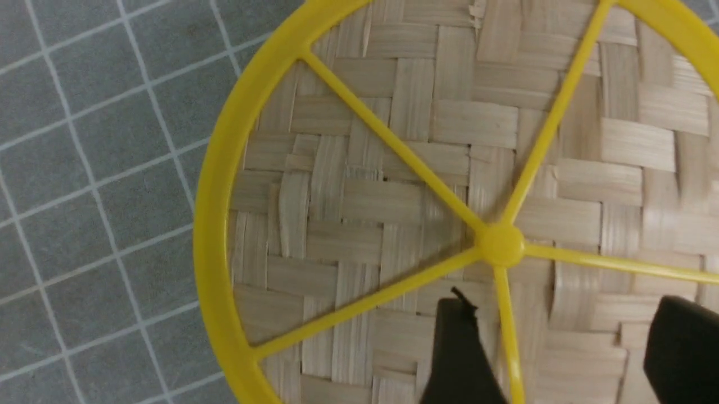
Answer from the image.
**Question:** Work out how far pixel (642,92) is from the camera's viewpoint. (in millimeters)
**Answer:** 174 mm

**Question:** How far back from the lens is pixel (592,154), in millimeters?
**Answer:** 173 mm

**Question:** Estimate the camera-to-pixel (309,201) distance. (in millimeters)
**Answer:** 182 mm

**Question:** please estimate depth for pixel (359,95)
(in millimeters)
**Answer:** 182 mm

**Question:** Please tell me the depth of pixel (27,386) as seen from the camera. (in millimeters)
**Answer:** 281 mm

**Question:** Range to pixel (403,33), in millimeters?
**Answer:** 183 mm

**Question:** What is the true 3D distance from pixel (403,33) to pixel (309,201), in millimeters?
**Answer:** 70 mm

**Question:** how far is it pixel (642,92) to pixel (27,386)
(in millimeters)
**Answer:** 331 mm

